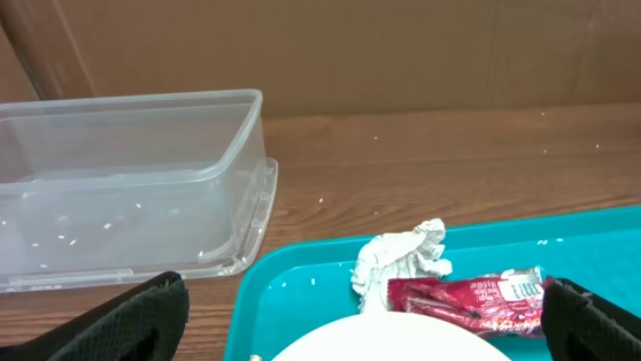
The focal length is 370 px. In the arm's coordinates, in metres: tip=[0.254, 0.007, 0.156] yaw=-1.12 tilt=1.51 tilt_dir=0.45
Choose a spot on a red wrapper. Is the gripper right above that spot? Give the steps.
Red wrapper: pixel (488, 304)
Going straight down, the gripper lands: below the picture
Offset right in the picture ≈ 0.087 m
Offset up in the picture ≈ 0.120 m
Picture right, in the arm's axes = (cos(yaw), sin(yaw)) = (cos(-1.12), sin(-1.12)) = (0.436, -0.900)
Picture up, in the arm's axes = (-sin(yaw), cos(yaw)) = (0.900, 0.436)
Move = offset right × picture right + offset up × picture up = 0.087 × (0.436, -0.900) + 0.120 × (0.900, 0.436) = (0.146, -0.026) m
Target = tip + move = (0.254, 0.007) + (0.146, -0.026) = (0.400, -0.019) m
Length of the move = √(0.146² + (-0.026)²) = 0.148 m
Lined up (within 0.02 m)? 0.148 ≥ 0.02, so no
